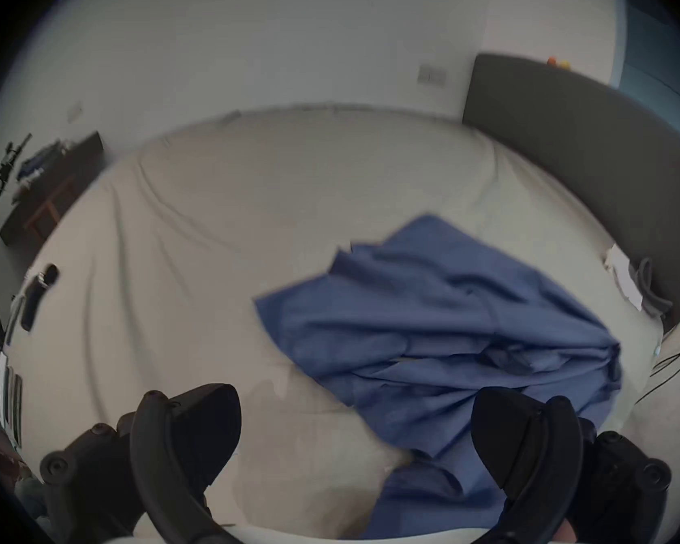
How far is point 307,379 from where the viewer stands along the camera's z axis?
175 mm

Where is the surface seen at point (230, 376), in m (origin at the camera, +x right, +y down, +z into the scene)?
(-0.096, 0.089, 0.171)

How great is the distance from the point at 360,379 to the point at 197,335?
160 mm

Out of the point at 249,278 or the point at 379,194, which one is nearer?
the point at 249,278

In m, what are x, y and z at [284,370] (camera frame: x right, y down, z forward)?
(-0.047, 0.082, 0.179)

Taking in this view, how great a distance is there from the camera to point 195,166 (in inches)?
17.08

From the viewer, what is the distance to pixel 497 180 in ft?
1.46

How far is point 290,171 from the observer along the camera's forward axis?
39.9cm

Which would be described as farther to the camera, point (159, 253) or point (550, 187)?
point (550, 187)

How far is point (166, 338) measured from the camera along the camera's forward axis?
187 mm

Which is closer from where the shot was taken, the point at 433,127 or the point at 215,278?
the point at 215,278

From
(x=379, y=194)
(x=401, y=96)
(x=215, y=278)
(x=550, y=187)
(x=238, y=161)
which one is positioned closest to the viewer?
(x=215, y=278)

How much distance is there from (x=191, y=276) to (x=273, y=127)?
1.875 ft

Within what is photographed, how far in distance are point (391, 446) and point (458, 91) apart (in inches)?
62.98

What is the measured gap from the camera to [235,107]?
2.831 ft

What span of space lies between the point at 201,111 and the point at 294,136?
842 mm

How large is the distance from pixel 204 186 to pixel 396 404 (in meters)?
0.45

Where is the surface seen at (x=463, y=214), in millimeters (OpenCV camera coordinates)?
(200, -96, 334)

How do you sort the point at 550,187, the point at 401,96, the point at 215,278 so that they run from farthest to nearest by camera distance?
the point at 401,96, the point at 550,187, the point at 215,278

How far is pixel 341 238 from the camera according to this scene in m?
0.28

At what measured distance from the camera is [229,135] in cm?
56.8

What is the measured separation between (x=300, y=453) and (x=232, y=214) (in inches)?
12.18

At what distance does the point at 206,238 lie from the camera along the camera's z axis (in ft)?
0.91
